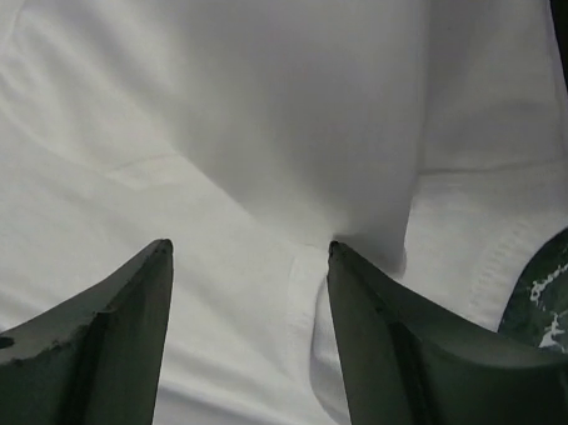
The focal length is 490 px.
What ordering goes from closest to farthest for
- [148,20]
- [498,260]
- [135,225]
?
[148,20] < [498,260] < [135,225]

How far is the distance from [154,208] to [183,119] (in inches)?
2.30

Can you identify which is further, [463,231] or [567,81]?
[463,231]

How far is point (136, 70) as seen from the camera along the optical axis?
0.546ft

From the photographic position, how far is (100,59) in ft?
0.56

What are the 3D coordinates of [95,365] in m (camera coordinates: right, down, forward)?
(-0.031, 0.025, 0.079)

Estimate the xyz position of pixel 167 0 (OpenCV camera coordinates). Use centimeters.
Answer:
(-3.5, -6.4, 14.3)

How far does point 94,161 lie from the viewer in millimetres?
213

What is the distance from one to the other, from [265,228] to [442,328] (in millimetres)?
120

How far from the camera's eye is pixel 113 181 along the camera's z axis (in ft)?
0.71

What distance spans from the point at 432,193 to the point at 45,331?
0.406ft

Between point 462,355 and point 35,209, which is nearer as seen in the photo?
point 462,355

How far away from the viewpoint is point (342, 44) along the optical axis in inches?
5.28

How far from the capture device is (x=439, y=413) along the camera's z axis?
0.06m

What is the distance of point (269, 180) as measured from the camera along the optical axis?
7.04 inches

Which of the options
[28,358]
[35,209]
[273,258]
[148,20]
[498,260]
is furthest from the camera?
[35,209]

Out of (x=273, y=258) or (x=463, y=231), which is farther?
(x=273, y=258)

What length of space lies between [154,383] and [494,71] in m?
0.12

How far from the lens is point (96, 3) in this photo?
153 mm

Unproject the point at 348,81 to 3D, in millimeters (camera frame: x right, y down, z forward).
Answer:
(18, -38, 141)

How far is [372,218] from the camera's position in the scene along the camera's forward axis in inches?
6.67

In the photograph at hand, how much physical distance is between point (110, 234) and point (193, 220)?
58 mm

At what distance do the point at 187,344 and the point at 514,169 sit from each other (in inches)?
8.43
